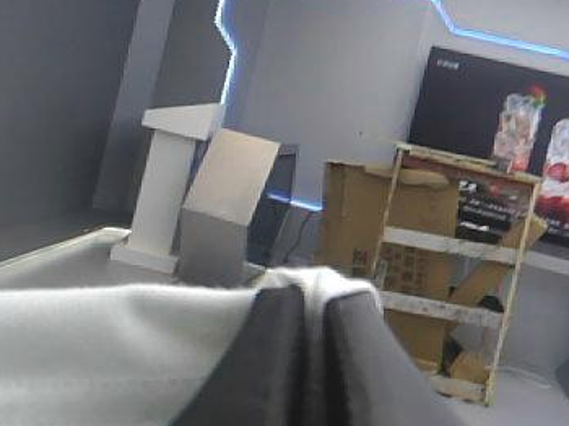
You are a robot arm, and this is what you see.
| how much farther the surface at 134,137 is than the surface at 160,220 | 0.70 metres |
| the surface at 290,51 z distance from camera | 5.09 metres |
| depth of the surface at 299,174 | 5.01 metres |
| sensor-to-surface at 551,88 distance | 4.64 metres |
